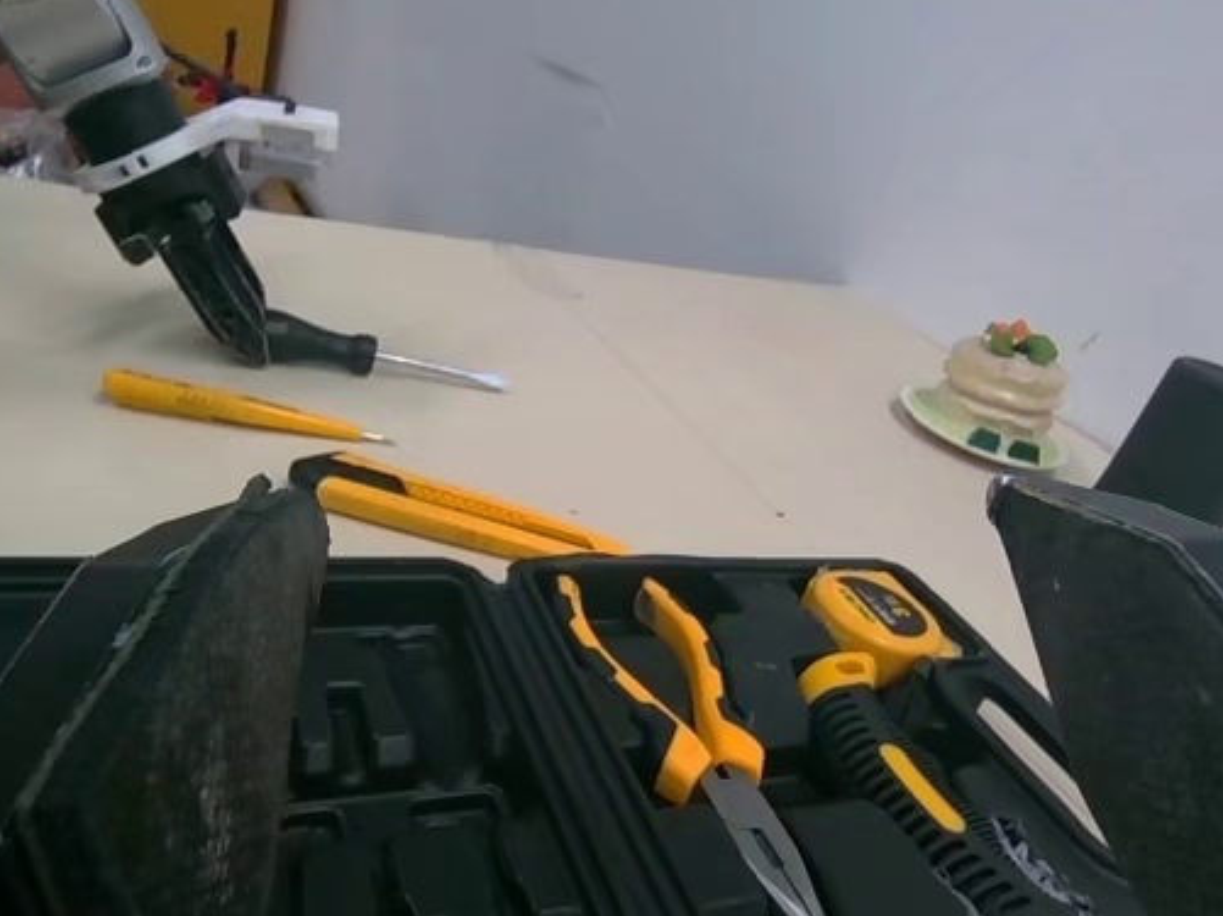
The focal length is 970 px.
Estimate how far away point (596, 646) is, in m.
0.313
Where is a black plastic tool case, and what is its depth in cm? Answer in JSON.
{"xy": [479, 841], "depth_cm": 24.1}
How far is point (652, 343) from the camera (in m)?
0.688
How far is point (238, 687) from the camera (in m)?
0.074
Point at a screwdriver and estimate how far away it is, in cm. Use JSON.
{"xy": [299, 340], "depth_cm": 48.3}
